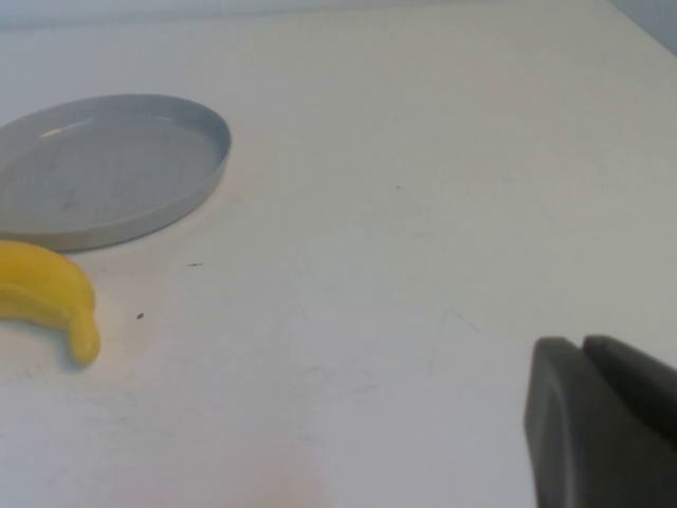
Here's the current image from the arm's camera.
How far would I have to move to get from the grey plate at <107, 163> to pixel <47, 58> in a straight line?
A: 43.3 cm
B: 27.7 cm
B: 27.7 cm
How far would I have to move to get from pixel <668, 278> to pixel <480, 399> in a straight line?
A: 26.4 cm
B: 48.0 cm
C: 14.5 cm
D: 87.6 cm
C: 14.5 cm
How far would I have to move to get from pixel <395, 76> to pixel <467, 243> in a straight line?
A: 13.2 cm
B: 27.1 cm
B: 27.1 cm
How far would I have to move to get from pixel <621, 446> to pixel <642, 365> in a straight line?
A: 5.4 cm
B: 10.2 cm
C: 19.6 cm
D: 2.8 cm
D: 2.8 cm
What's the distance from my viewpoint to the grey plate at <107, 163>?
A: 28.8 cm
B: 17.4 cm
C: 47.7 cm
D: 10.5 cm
C: 47.7 cm
